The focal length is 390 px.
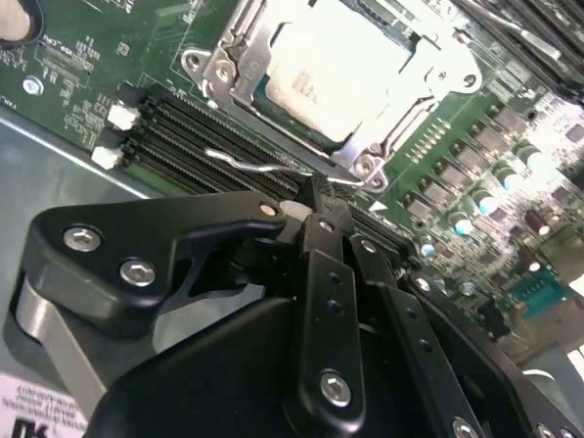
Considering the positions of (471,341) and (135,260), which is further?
(471,341)

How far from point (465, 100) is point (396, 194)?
0.161ft

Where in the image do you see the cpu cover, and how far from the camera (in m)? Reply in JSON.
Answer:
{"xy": [377, 135], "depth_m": 0.161}

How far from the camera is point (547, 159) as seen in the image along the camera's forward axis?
0.523ft

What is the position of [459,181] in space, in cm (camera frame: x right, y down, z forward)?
(7.3, -1.6, 16.8)

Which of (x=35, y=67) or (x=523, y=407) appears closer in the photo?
(x=523, y=407)

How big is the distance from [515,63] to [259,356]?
0.481 ft

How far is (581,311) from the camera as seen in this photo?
184mm

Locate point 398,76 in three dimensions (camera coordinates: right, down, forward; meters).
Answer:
(0.041, -0.054, 0.147)

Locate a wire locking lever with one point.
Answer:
(247, 166)

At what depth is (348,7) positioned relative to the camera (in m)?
0.135

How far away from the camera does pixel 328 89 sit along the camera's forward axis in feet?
0.489

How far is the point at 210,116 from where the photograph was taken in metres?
0.164

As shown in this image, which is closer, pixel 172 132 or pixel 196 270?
pixel 196 270

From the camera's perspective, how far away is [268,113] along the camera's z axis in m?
0.159

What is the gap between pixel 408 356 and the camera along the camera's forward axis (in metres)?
0.078

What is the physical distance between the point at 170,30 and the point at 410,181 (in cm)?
11.8

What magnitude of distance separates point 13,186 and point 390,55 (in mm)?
148

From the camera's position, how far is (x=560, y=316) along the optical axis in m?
0.191
